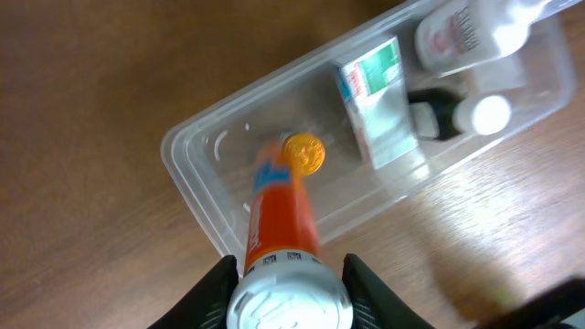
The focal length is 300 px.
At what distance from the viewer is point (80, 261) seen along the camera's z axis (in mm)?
314

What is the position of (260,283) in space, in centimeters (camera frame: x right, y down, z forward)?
(-0.8, 2.9, 7.2)

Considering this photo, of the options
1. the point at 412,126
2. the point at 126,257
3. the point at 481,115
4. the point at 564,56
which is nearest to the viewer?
the point at 481,115

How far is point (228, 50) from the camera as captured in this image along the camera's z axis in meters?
0.307

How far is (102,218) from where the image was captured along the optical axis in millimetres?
312

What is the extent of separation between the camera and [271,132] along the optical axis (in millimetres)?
320

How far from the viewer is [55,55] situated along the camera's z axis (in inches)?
11.41

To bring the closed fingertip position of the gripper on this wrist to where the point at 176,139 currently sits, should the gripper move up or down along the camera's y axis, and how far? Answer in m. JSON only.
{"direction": "up", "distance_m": 0.053}

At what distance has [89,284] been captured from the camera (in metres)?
0.318

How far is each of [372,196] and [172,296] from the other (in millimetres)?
252

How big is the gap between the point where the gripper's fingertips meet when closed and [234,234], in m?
0.243

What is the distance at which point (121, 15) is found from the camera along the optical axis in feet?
0.958

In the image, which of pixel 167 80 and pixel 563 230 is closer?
pixel 167 80

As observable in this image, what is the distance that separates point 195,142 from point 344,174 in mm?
166

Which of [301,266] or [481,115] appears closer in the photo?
[301,266]

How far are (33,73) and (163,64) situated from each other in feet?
0.408

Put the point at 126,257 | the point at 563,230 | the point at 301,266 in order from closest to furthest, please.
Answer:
1. the point at 301,266
2. the point at 126,257
3. the point at 563,230

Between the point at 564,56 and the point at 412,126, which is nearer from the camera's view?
the point at 412,126

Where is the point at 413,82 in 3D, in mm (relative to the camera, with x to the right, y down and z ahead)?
(134, -93, 332)

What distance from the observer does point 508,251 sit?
0.374 meters

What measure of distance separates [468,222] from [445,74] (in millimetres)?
182

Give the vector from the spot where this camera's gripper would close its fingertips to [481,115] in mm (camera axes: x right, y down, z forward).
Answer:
(143, -71, 128)

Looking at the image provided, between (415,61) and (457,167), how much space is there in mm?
134

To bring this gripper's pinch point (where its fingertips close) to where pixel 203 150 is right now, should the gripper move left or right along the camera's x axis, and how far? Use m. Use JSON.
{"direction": "left", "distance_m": 0.095}

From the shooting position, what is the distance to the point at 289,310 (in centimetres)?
7.1

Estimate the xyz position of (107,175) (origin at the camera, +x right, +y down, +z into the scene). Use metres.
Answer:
(-0.195, 0.011, 0.308)

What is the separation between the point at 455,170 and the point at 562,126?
14.7cm
